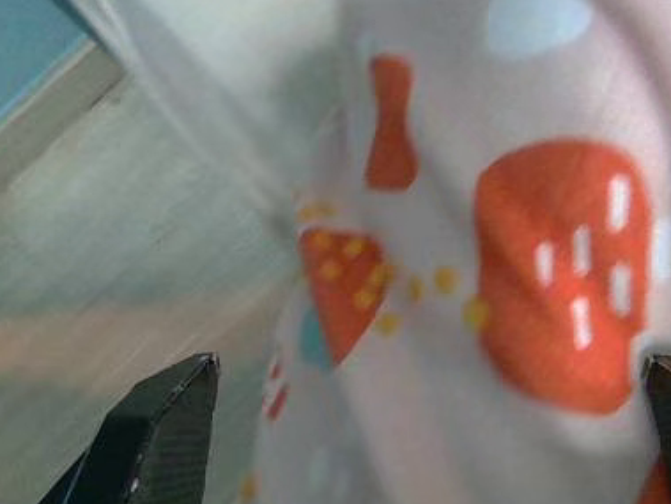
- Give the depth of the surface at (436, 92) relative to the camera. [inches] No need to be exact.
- 5 inches or so.
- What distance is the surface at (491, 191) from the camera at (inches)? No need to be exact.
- 4 inches from the camera.
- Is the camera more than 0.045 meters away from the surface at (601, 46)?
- yes
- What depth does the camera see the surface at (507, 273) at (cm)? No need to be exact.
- About 10 centimeters from the camera.
